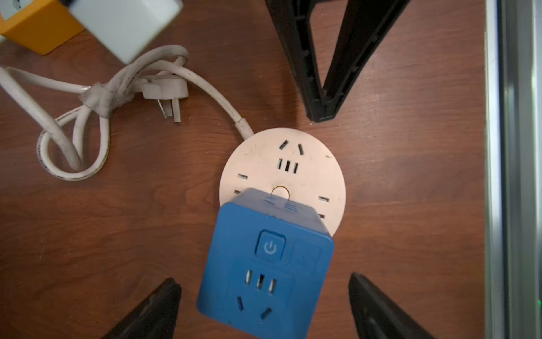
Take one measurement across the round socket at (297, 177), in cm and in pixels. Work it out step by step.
True size ≈ 10.8 cm
Endpoints: (228, 159), (345, 191)
Size in pixels = √((345 − 228)² + (191 − 159)²) = 121 px
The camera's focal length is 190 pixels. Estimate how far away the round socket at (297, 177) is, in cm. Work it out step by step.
Distance = focal length × true size ÷ size in pixels = 190 × 10.8 ÷ 121 = 17.0 cm
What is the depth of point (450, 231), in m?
0.185
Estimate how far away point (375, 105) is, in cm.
18.3
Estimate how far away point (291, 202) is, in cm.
15.5
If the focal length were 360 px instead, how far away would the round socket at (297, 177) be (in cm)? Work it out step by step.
Distance = focal length × true size ÷ size in pixels = 360 × 10.8 ÷ 121 = 32.1 cm
